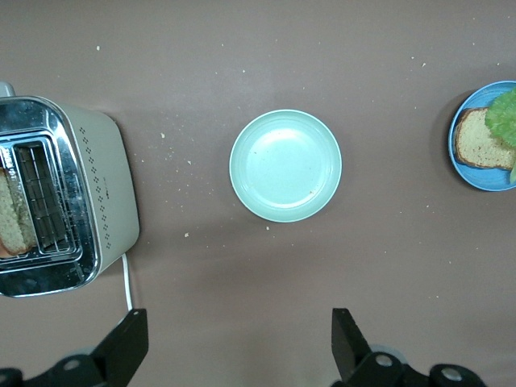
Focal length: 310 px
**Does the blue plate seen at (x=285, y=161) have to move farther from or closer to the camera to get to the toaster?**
closer

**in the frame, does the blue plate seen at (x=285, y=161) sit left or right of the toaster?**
right

